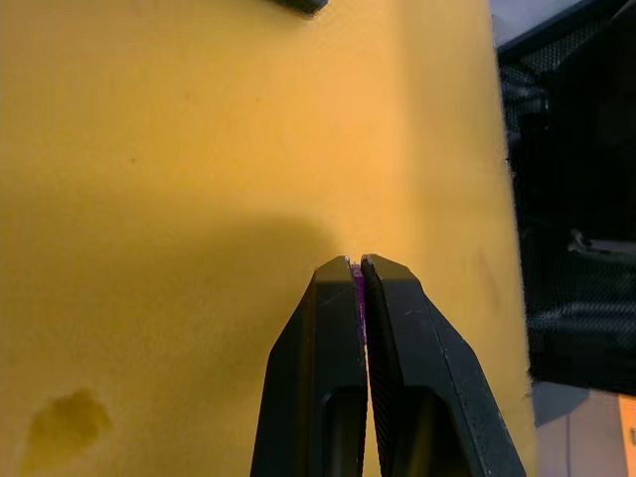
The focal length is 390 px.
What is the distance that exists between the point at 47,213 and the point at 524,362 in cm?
18.8

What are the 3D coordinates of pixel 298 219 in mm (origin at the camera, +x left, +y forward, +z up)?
(5, 101, 4)

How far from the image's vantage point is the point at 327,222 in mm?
107

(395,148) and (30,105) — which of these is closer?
(30,105)

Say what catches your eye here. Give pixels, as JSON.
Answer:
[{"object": "purple fuse", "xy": [360, 293]}]

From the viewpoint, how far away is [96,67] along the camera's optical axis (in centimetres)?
7.5

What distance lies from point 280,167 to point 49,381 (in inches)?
2.54

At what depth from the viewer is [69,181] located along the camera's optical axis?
6.9cm

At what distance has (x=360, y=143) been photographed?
0.396 feet

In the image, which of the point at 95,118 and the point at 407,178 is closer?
the point at 95,118

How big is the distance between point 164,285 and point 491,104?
7.13 inches

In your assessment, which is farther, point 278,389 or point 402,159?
point 402,159

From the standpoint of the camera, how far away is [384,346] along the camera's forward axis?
0.221 ft

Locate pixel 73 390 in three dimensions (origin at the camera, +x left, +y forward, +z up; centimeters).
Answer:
(4.1, 6.6, -2.6)

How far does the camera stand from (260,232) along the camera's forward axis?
0.304 feet

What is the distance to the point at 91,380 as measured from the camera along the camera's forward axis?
67mm

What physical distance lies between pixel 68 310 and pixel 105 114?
1.45 inches

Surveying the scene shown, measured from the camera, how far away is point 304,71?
0.359ft
